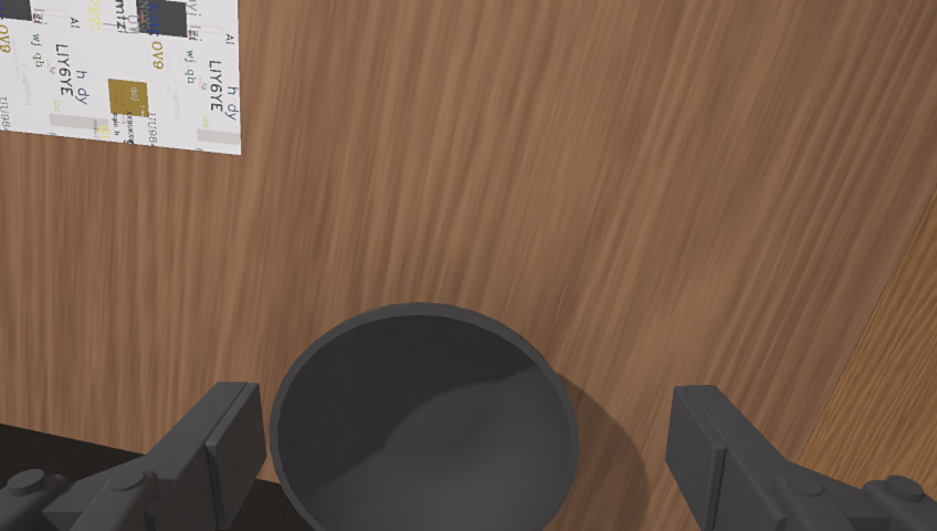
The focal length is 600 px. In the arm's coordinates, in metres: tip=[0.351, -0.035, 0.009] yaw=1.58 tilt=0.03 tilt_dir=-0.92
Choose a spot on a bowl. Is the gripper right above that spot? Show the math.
Bowl: at (423, 426)
Spot straight below the gripper: (474, 270)
Error right in the image ≈ -0.020 m
Error up in the image ≈ -0.065 m
Image right, in the arm's axes = (cos(yaw), sin(yaw)) = (cos(1.58), sin(1.58)) = (-0.009, 1.000)
Image up, in the arm's axes = (-sin(yaw), cos(yaw)) = (-1.000, -0.009)
Move = error right · image right + error up · image up = -0.020 · (-0.009, 1.000) + (-0.065) · (-1.000, -0.009) = (0.065, -0.019) m
Goal = tip + move = (0.351, -0.035) + (0.065, -0.019) = (0.416, -0.054) m
Distance to move = √(0.065² + (-0.019)²) = 0.068 m
Lined up (within 0.02 m)? 0.068 ≥ 0.02, so no
